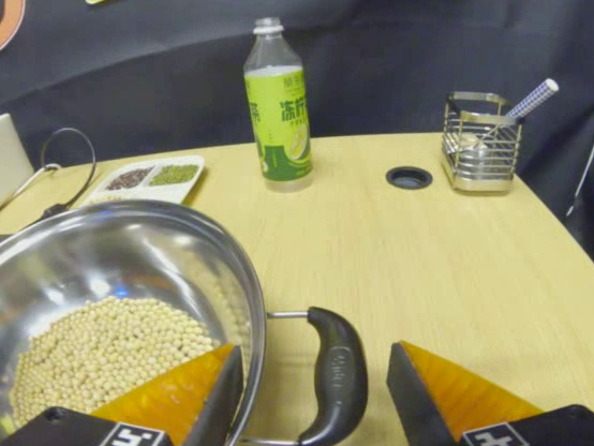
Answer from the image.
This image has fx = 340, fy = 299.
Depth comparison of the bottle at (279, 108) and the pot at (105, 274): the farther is the bottle.
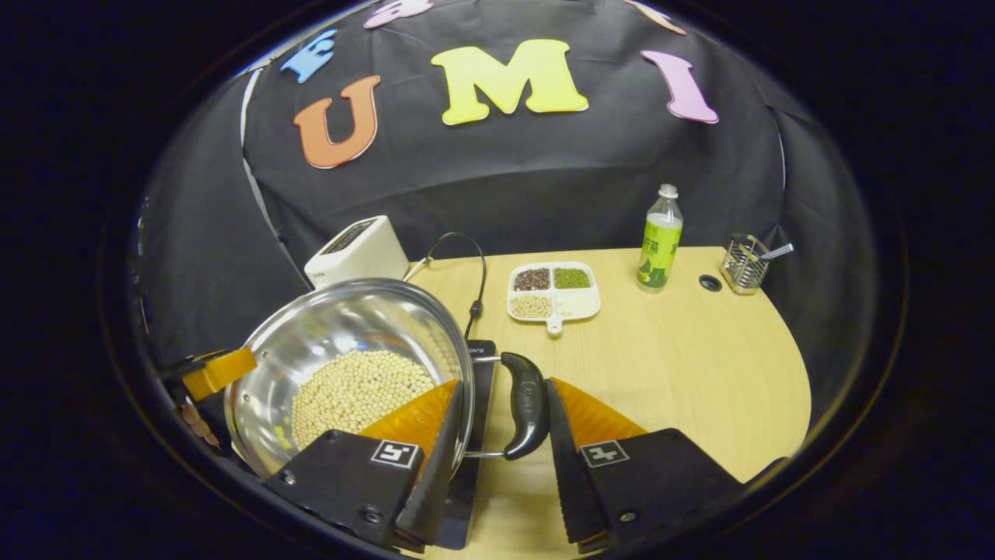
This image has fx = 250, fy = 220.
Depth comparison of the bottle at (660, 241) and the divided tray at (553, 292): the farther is the divided tray.
